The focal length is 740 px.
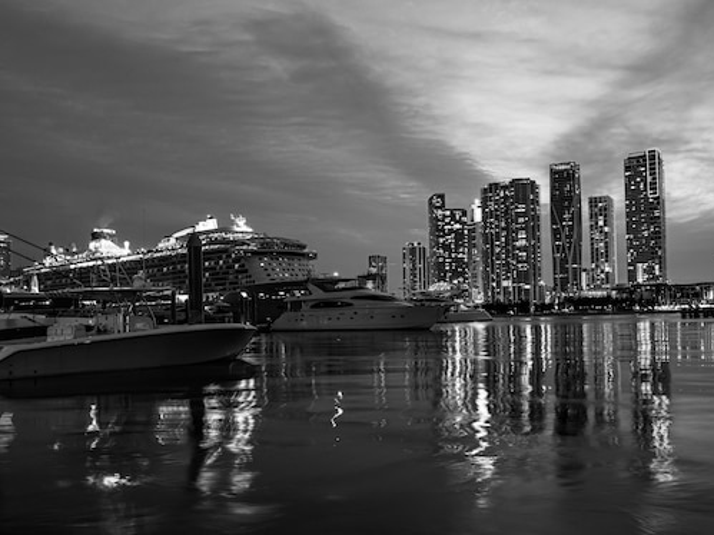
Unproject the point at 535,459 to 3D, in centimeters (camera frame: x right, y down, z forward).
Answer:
(238, 257, 996)

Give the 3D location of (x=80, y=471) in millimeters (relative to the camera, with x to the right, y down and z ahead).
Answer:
(-3600, 2660, 9553)

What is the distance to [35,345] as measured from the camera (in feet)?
71.8

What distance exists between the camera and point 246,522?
23.5 feet

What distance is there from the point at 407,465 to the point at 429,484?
111 cm

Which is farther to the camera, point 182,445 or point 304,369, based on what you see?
point 304,369

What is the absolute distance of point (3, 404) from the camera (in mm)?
17103

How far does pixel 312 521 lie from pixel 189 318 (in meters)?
25.2

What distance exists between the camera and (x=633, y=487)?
8384 millimetres

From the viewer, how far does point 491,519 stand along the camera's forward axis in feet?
23.6

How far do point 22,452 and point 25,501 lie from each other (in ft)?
10.6

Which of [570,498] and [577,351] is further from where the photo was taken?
[577,351]

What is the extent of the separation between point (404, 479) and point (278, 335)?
6184 centimetres

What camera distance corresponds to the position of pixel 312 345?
46403mm

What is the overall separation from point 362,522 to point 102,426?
782cm

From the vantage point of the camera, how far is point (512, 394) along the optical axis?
17626 millimetres

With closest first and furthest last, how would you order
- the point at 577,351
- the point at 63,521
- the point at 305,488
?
the point at 63,521 < the point at 305,488 < the point at 577,351

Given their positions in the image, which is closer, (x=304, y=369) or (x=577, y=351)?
(x=304, y=369)

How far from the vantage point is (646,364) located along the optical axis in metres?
26.9

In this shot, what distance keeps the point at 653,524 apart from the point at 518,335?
170ft

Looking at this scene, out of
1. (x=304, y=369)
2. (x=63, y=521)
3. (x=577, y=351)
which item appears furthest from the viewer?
(x=577, y=351)

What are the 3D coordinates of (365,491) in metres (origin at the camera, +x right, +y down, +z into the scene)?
(0.10, 2.53, 8.37)

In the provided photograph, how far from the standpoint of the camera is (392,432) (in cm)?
1238
